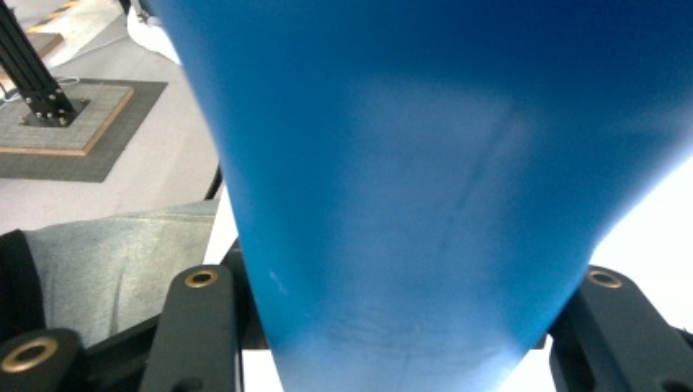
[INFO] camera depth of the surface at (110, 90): 151.1 centimeters.
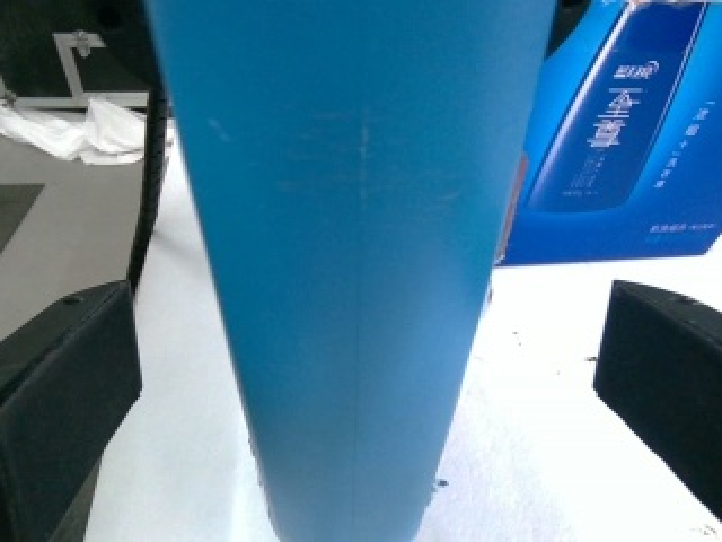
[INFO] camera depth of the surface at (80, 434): 7.1 centimeters.
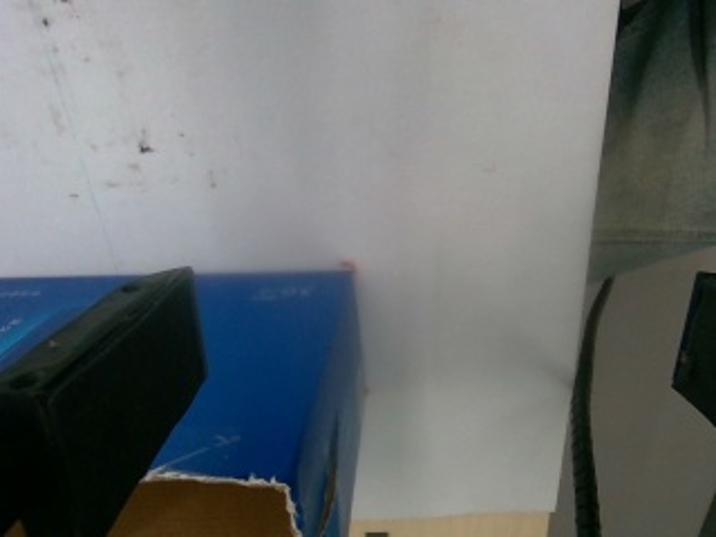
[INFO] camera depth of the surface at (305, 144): 27.4 centimeters.
